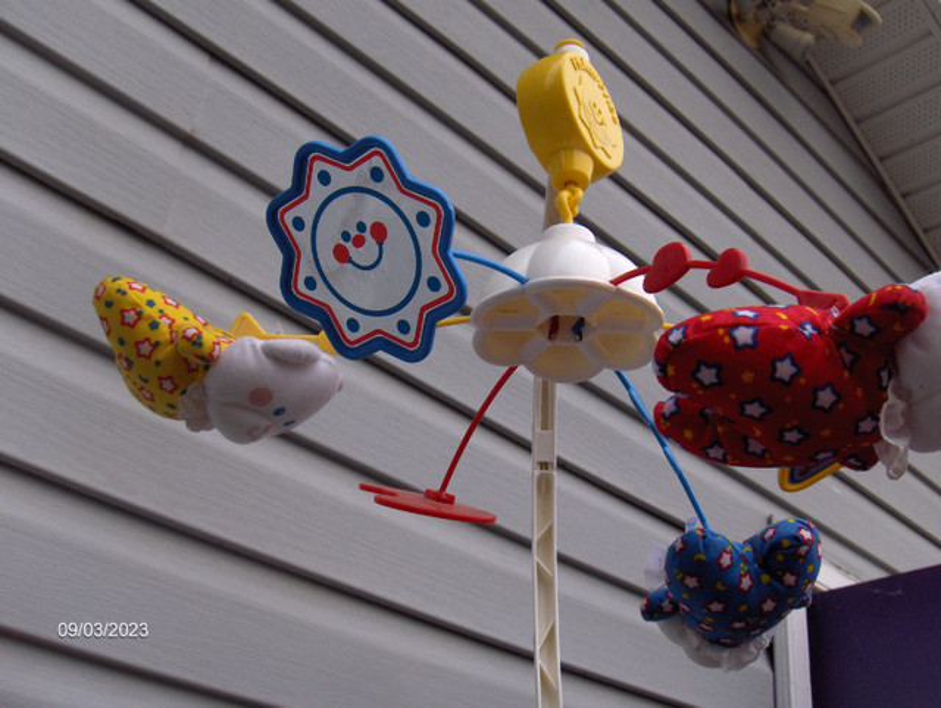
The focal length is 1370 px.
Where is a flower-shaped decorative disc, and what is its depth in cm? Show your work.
Pixel: (368, 248)
Edges: (315, 143), (418, 360)
Size in the image = √((418 - 315)² + (360 - 143)²) = 240 px
Real size ≈ 12.5 cm
Distance from the camera = focal length · real size / size in the image = 1370 · 12.5 / 240 = 71.4 cm
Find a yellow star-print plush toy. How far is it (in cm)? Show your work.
Pixel: (210, 366)
Edges: (99, 319), (319, 407)
Size in the image = √((319 - 99)² + (407 - 319)²) = 237 px
Real size ≈ 13.3 cm
Distance from the camera = focal length · real size / size in the image = 1370 · 13.3 / 237 = 76.9 cm
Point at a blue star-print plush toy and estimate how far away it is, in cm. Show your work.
Pixel: (735, 582)
Edges: (643, 616), (819, 553)
Size in the image = √((819 - 643)² + (616 - 553)²) = 187 px
Real size ≈ 11.7 cm
Distance from the camera = focal length · real size / size in the image = 1370 · 11.7 / 187 = 85.7 cm
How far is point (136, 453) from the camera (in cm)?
99.2
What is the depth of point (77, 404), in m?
0.973
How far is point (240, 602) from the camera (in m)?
1.004
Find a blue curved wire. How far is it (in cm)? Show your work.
Pixel: (663, 445)
Edges: (621, 372), (709, 529)
Size in the image = √((709 - 621)² + (529 - 372)²) = 180 px
Real size ≈ 11.3 cm
Distance from the camera = focal length · real size / size in the image = 1370 · 11.3 / 180 = 86.0 cm
